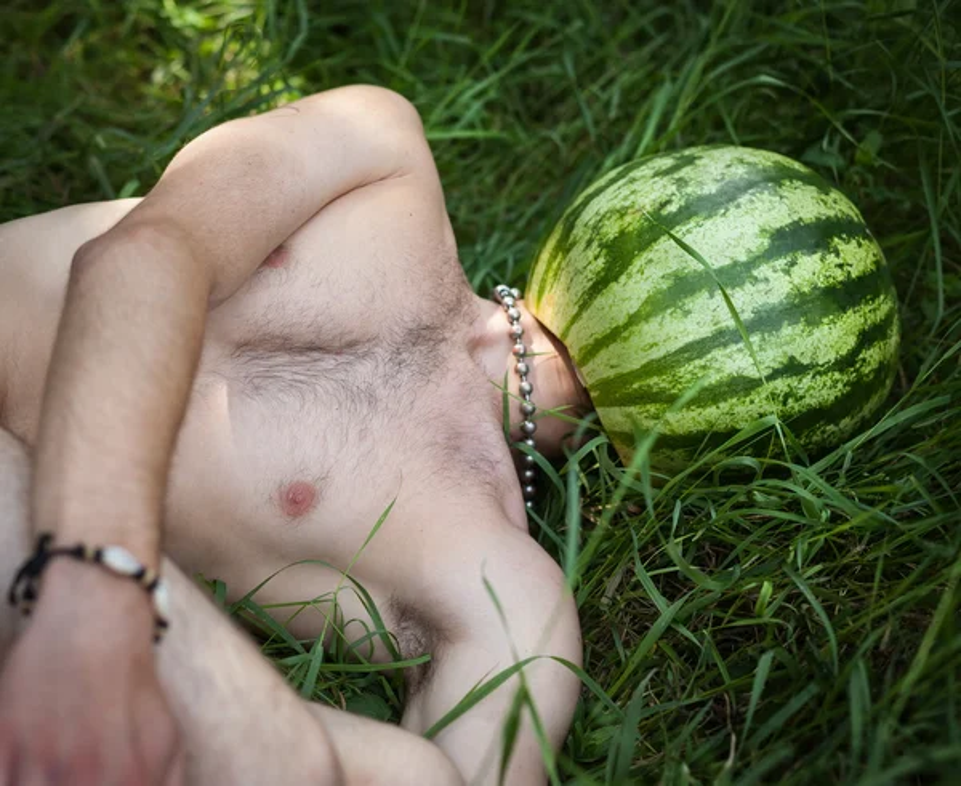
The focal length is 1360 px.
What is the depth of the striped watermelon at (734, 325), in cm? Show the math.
Opposite edges: (524, 300), (897, 300)
Physical size ~ 30.2 cm
Size in the image = 897 - 524 = 373 px
Distance = focal length * physical size / size in the image = 1360 * 30.2 / 373 = 110.1 cm
